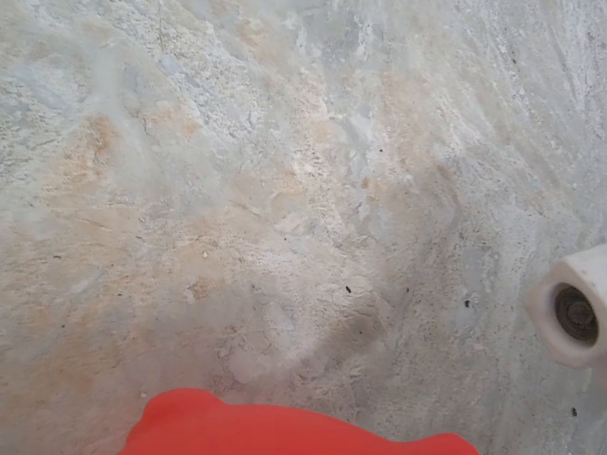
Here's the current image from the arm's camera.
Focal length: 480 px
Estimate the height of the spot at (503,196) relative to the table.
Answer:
It's 0 mm up.
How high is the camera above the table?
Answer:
It's 165 mm up.
